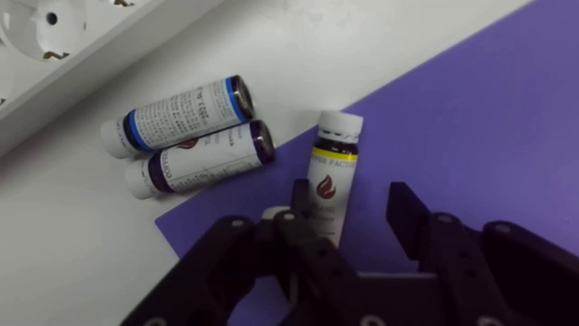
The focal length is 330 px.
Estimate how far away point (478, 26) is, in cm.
17.0
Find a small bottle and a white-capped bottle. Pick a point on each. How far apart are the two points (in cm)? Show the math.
Small bottle: pixel (211, 107), depth ~ 16.3 cm
White-capped bottle: pixel (334, 152), depth ~ 16.1 cm
Offset across the image ~ 6.4 cm
Depth offset = 16.3 - 16.1 = 0.2 cm
Total distance = sqrt(offset across the image**2 + depth offset**2) = sqrt(6.4**2 + 0.2**2) = 6.4 cm
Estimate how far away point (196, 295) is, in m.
0.085
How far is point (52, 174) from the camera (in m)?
0.199
